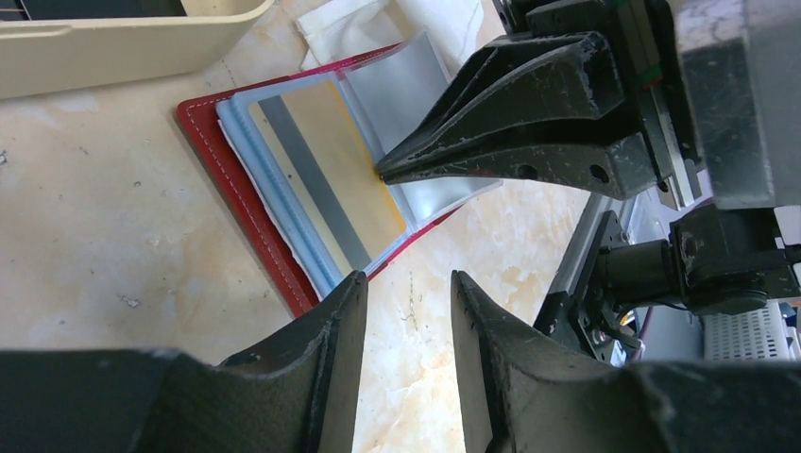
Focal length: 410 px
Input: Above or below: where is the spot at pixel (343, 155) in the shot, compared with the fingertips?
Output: above
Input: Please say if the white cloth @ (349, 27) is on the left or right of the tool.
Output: left
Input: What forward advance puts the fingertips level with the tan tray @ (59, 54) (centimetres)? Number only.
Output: 2
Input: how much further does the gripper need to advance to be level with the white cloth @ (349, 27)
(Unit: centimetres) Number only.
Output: 14
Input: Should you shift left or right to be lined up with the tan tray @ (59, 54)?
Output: left
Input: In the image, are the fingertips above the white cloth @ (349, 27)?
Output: no
